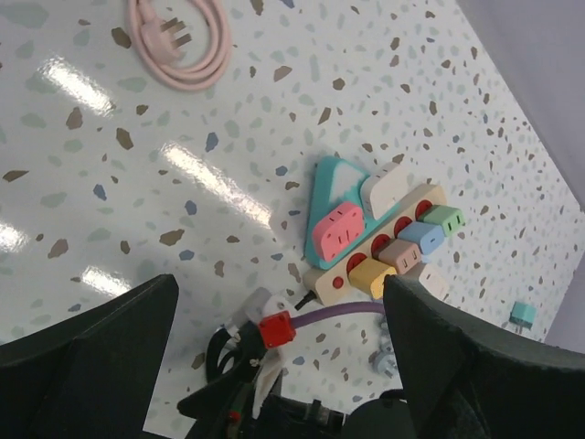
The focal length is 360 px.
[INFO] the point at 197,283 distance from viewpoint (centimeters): 39.2
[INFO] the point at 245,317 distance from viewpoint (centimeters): 23.6
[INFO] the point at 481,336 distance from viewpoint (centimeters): 8.3
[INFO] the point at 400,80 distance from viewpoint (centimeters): 49.4
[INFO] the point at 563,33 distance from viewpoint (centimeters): 51.3
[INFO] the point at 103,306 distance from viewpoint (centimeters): 10.5
